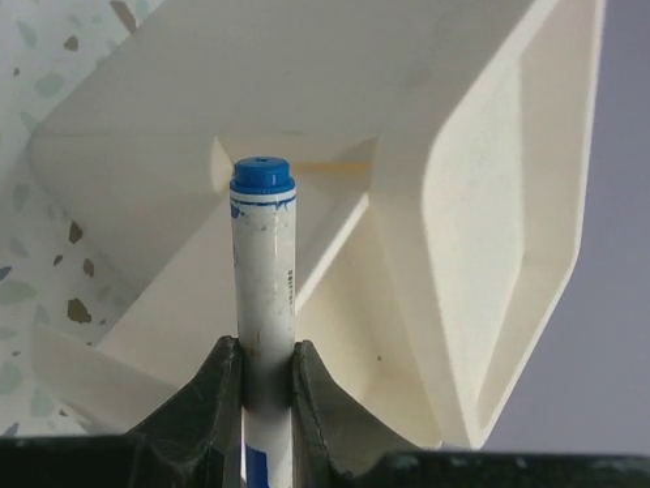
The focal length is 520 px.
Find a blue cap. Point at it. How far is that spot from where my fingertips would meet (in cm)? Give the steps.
Where the fingertips would meet: at (266, 349), depth ≈ 14.9 cm
Blue cap: at (259, 175), depth ≈ 11.5 cm
Ahead = object depth − fingertip depth = 11.5 − 14.9 = -3.4 cm
Right of the fingertips ≈ -0.1 cm
Down from the fingertips ≈ -4.3 cm
Straight-line distance = √(ahead² + right² + down²) = √((-3.4)² + (-0.1)² + (-4.3)²) = 5.5 cm
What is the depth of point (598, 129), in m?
0.47
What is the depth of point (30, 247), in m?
0.33
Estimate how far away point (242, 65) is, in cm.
26.6
